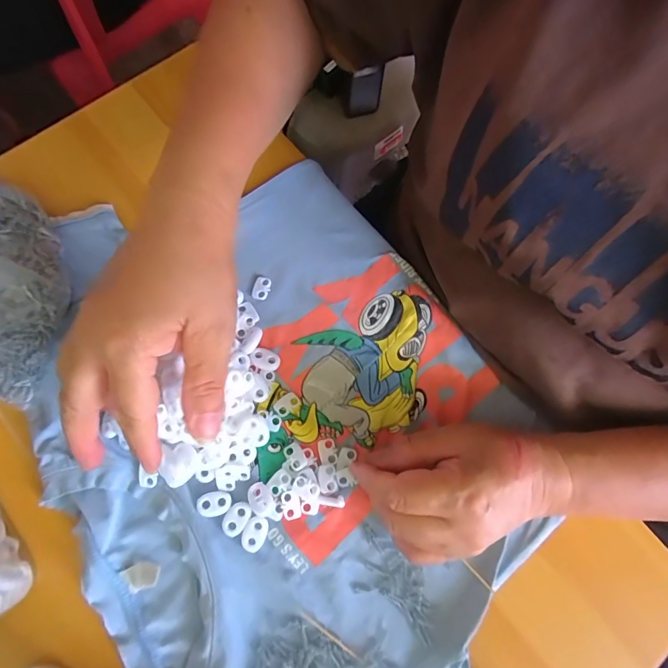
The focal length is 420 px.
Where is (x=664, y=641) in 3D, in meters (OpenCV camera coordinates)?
(0.227, 0.211, 0.286)

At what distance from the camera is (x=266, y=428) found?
29.4 centimetres

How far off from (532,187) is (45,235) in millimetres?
318

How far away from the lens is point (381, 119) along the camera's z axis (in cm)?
65.5

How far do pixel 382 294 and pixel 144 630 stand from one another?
0.275m

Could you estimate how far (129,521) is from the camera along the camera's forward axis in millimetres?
277

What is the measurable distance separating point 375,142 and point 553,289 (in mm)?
529

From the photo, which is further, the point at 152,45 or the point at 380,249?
the point at 152,45

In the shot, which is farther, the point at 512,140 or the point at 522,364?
the point at 522,364

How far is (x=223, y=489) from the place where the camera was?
0.283 m

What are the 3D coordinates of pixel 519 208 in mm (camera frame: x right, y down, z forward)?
(94, -64, 212)

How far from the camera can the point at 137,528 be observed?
0.907 feet

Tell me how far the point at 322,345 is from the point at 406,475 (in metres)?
0.115

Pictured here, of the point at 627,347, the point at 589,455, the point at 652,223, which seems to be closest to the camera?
the point at 652,223

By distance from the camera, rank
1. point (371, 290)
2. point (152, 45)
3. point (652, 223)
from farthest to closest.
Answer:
1. point (152, 45)
2. point (371, 290)
3. point (652, 223)

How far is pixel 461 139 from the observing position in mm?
224

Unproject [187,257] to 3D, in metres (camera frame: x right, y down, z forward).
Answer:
(-0.073, -0.038, 0.206)

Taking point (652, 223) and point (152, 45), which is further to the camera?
point (152, 45)

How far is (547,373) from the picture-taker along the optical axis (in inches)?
10.85

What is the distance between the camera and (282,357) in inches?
12.12

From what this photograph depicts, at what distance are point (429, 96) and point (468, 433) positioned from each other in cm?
21.8

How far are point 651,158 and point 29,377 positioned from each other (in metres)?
0.370

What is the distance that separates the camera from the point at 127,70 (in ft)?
2.337
